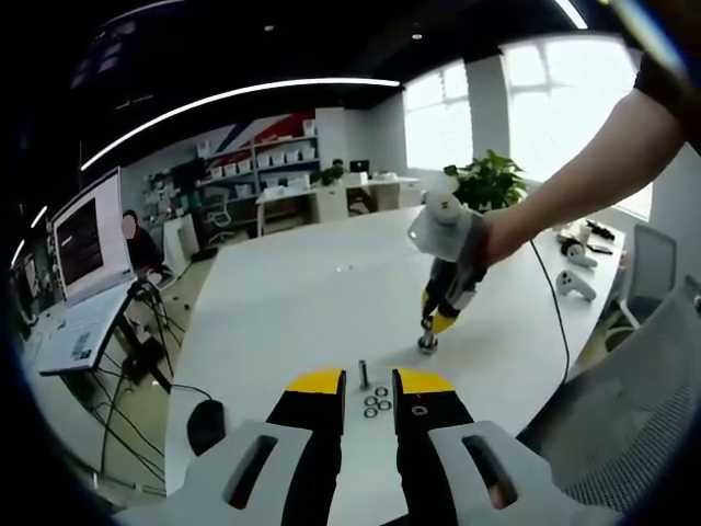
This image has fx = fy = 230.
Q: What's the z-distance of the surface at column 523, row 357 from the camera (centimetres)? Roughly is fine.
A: 30 centimetres.
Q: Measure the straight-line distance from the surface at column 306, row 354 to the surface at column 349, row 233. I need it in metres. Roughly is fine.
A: 0.67 metres.
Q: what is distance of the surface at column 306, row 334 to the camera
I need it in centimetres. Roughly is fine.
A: 42 centimetres.
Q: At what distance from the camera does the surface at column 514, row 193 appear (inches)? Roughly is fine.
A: 32 inches.
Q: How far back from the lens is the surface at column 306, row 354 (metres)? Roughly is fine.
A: 0.37 metres.
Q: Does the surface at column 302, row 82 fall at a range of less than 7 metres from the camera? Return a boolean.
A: True
